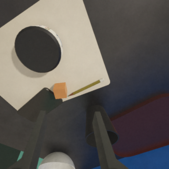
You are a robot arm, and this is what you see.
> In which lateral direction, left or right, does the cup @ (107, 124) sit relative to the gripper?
right
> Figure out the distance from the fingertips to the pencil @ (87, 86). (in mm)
155
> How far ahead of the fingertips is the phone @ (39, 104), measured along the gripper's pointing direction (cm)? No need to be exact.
14
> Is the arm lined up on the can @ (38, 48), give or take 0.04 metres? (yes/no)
No
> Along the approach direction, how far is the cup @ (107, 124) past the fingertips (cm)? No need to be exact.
7
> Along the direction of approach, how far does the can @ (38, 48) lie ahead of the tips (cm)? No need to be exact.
11
